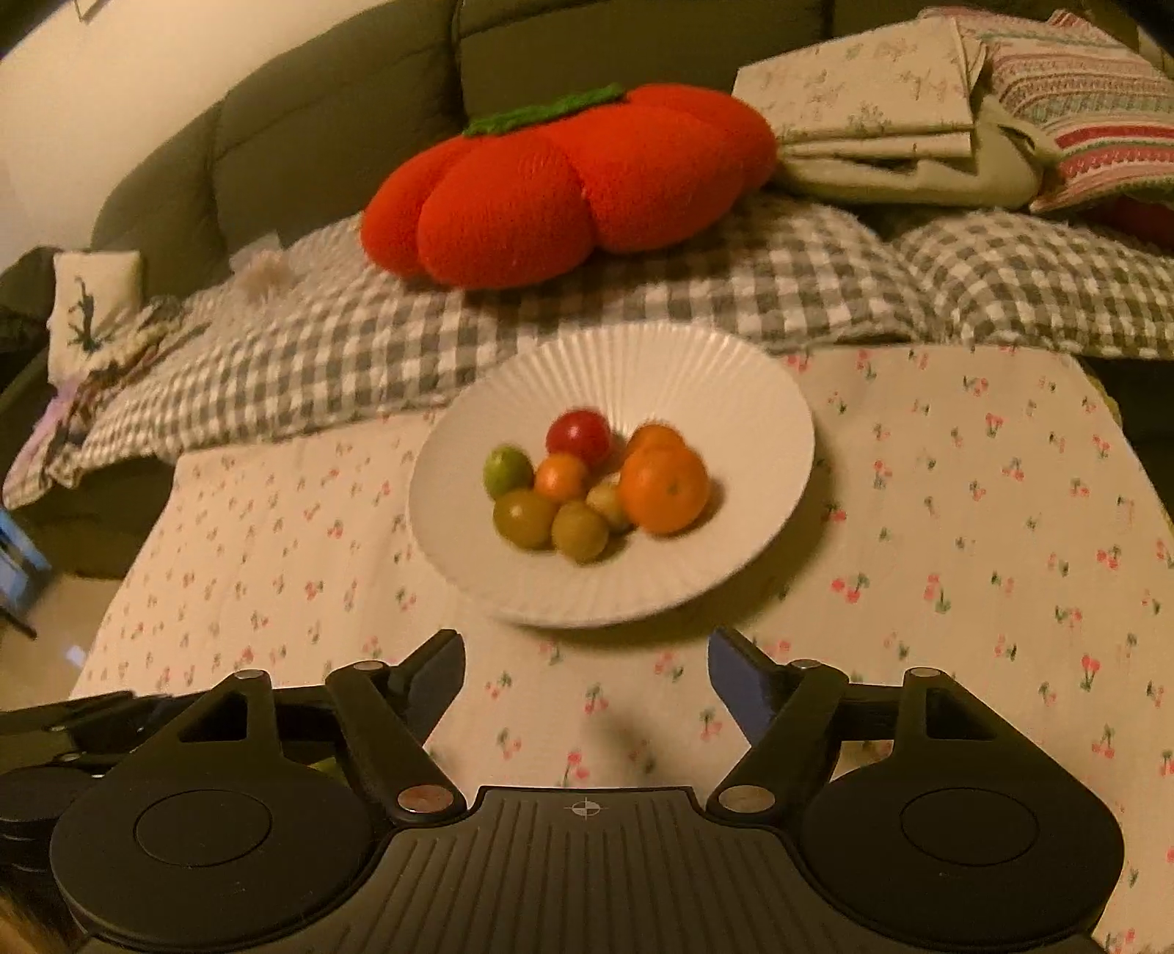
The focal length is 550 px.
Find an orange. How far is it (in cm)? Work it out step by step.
Pixel: (662, 478)
Edges: (619, 492), (710, 487)
Apparent span = √((710 - 619)² + (492 - 487)²) = 91 px
True span ≈ 4.1 cm
Depth = focal length · true span / apparent span = 550 · 4.1 / 91 = 24.8 cm
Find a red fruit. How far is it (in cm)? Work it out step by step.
Pixel: (580, 432)
Edges: (551, 425), (611, 444)
Apparent span = √((611 - 551)² + (444 - 425)²) = 63 px
True span ≈ 3.5 cm
Depth = focal length · true span / apparent span = 550 · 3.5 / 63 = 30.6 cm
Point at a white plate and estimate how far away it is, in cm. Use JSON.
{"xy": [727, 395], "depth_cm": 29.2}
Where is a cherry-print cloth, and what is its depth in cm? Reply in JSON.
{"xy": [976, 528], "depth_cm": 22.5}
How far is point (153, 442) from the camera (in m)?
0.477
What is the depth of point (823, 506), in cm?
26.1
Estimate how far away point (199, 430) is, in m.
0.453
